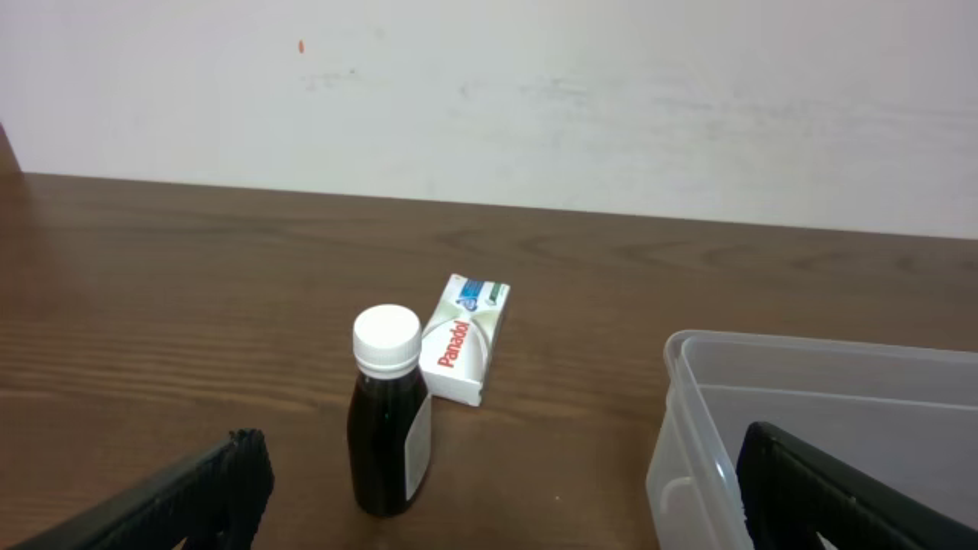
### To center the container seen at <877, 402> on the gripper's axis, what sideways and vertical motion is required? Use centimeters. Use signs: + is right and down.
[20.9, 10.7]

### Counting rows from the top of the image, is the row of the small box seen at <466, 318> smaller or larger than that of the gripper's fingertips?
smaller

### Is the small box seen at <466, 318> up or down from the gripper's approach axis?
down

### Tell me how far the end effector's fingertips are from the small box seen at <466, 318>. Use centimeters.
27.3

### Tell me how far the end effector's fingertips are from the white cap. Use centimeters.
13.3

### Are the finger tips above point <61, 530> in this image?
yes

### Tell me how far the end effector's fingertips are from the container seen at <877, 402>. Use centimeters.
27.3

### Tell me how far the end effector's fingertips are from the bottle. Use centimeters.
14.0

